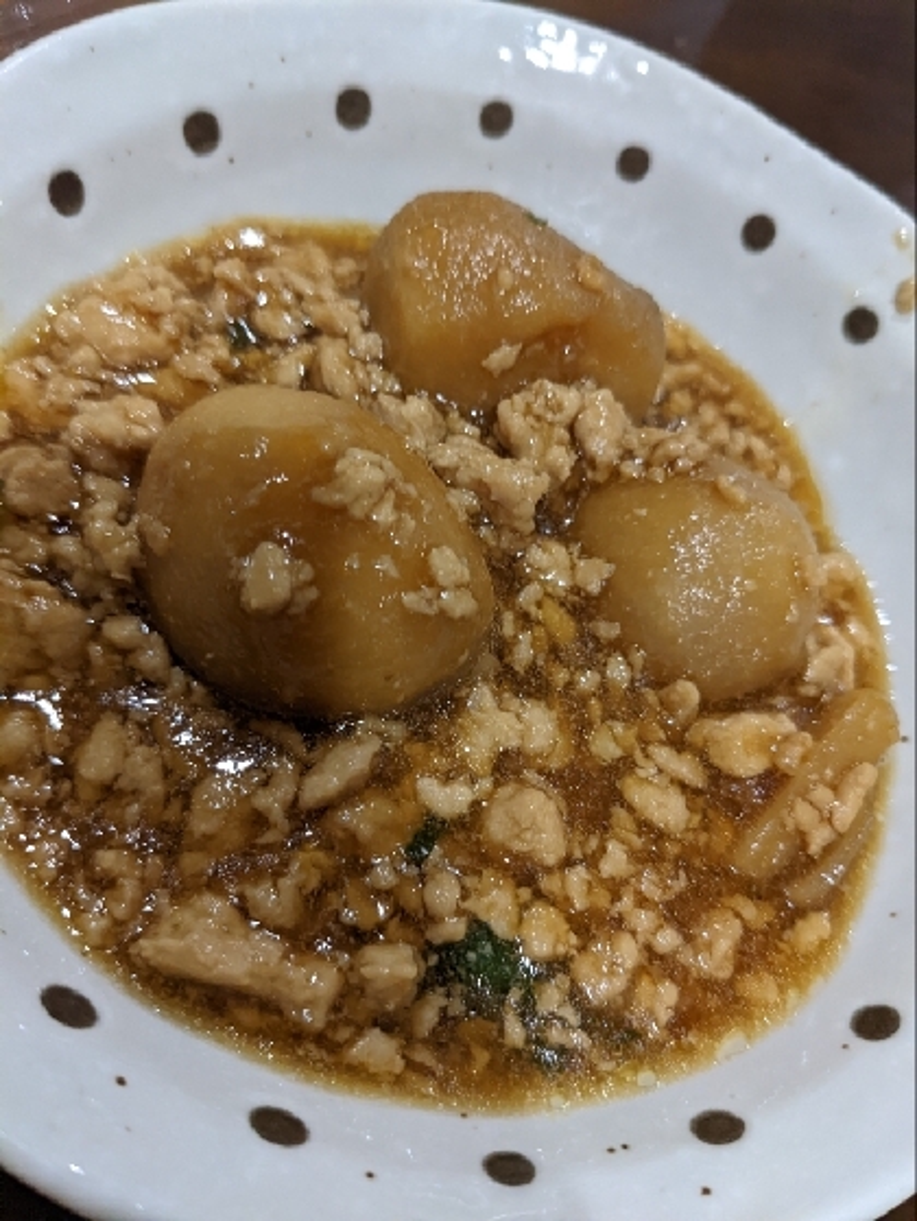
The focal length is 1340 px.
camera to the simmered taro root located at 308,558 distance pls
17.0 cm
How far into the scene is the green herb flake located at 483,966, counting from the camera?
18.3 cm
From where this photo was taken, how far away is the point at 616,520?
20.8 cm
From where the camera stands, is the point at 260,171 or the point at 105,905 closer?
the point at 105,905
